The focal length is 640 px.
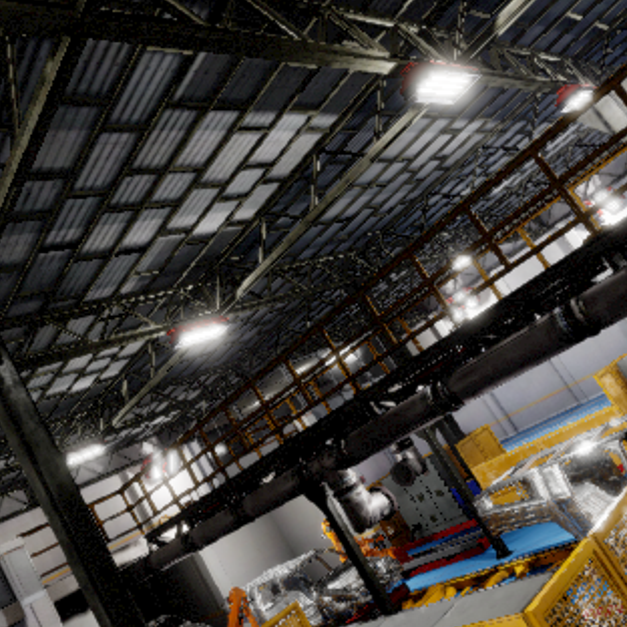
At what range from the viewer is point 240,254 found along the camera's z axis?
1675 cm

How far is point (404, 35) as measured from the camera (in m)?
11.7

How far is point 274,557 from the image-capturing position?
860 inches

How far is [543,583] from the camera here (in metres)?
3.98

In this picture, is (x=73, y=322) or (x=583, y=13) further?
(x=583, y=13)

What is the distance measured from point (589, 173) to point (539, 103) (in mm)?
8601

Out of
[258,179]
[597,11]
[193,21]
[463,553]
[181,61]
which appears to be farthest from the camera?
[597,11]

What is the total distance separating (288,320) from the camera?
26079 mm

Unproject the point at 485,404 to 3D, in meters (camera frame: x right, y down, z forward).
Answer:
(9.19, 5.33, 37.86)

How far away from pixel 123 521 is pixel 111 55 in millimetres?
23874

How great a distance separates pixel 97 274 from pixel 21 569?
662cm

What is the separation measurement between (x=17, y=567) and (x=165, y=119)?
9.69 metres

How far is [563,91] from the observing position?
16001 mm

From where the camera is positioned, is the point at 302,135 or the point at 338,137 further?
the point at 338,137

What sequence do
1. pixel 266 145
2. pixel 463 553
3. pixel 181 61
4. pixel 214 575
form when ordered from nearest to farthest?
1. pixel 181 61
2. pixel 266 145
3. pixel 463 553
4. pixel 214 575

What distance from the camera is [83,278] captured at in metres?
12.8

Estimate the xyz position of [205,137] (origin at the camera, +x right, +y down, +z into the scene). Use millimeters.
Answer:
(-1915, -2937, 11197)

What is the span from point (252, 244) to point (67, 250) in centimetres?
591

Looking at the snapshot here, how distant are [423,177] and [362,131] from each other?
220 inches

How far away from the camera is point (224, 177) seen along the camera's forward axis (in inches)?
503

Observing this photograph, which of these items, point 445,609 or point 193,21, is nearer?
point 445,609

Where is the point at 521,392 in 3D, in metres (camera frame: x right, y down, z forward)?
(10.67, 4.48, 36.61)

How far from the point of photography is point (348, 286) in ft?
68.5
